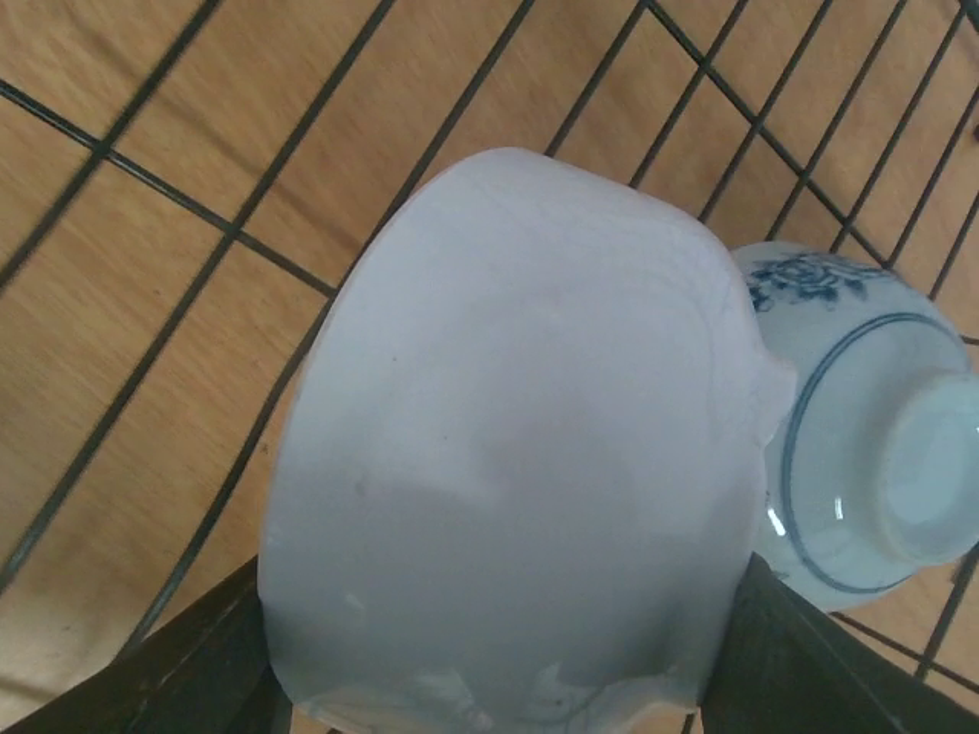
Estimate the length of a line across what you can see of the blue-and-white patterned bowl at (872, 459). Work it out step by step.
Actual span ≈ 9.6 cm
Opposite edges: (851, 260), (877, 596)
Apparent span = √((877 − 851)² + (596 − 260)²) = 337 px
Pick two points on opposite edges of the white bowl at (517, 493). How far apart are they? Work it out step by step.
Actual span ≈ 6.5 cm
Opposite edges: (297, 397), (754, 538)
Apparent span = √((754 − 297)² + (538 − 397)²) = 478 px
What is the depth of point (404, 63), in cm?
15.6
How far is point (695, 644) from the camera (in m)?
0.08
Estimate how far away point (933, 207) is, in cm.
24.7
